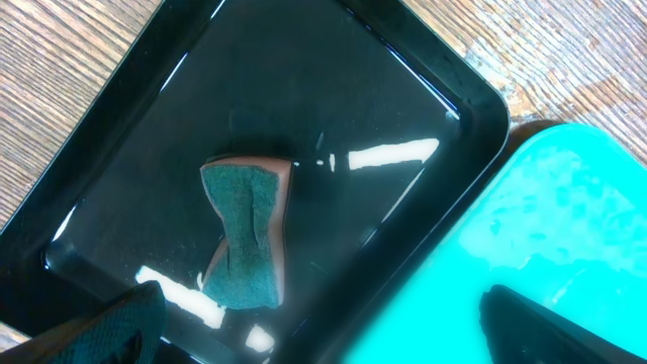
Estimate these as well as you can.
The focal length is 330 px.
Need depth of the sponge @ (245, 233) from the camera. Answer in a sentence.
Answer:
It's 19.4 cm away.
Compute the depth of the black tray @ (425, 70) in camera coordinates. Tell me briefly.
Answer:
21.0 cm, roughly.
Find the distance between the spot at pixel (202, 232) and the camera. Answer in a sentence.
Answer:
It's 22.1 cm away.
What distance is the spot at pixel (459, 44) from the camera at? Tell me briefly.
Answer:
21.4 cm.
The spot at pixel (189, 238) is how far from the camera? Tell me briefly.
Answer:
Estimated at 22.1 cm.
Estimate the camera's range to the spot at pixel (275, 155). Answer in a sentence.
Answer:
The depth is 21.6 cm.
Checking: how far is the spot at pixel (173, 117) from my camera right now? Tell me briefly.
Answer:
20.6 cm, roughly.
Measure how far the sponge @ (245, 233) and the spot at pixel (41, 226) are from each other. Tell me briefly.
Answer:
12.5 cm
